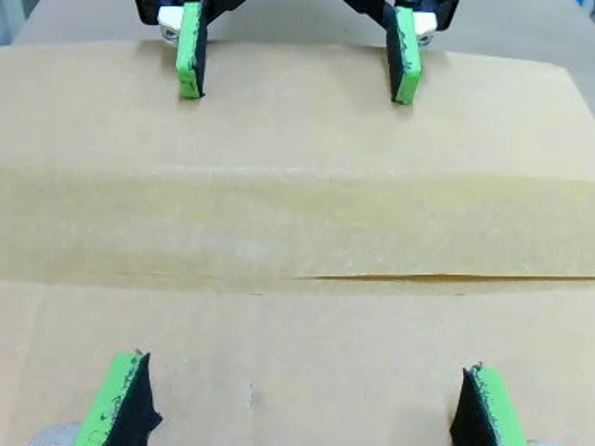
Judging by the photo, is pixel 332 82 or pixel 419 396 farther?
pixel 332 82

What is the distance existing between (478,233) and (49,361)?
139 millimetres

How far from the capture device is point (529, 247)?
18.0cm

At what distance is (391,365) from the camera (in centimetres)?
14.9

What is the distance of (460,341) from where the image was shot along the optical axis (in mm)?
155

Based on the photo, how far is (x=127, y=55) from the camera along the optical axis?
246 mm

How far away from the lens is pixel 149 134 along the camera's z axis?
0.208m

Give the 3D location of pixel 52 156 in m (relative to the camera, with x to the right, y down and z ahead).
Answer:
(-0.091, -0.025, 0.199)

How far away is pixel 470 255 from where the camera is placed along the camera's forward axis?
17.7 centimetres

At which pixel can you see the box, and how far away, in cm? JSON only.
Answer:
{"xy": [233, 324], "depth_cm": 15.6}

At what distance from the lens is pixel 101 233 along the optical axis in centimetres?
17.6

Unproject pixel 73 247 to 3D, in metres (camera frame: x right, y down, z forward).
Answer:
(-0.071, 0.008, 0.171)

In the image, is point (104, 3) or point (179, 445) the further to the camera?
point (104, 3)

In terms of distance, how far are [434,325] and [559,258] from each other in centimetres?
5.6

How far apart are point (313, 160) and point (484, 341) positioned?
3.45 inches

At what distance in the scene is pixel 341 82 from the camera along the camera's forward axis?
0.237m

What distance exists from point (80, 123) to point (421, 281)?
0.142 meters
